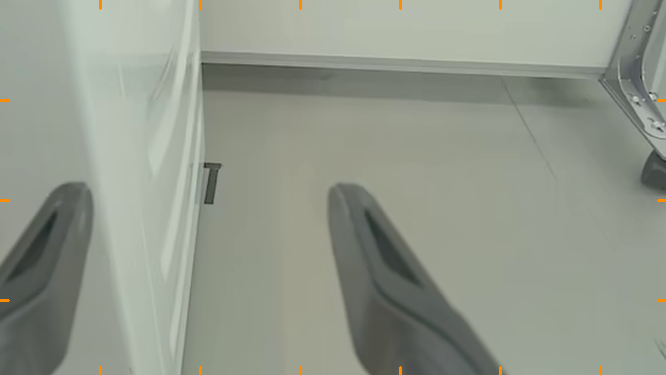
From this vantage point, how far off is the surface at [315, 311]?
Around 63.3 centimetres.
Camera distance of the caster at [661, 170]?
Maybe 83.4 centimetres.
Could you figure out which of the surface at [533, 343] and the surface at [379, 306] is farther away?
The surface at [533, 343] is deeper.
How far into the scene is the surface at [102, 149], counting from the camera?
About 23.1 centimetres from the camera.
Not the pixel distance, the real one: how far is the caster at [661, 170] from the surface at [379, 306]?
approx 84.0 centimetres
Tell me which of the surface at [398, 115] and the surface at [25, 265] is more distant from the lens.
Probably the surface at [398, 115].
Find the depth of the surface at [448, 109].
95.4 centimetres or so.
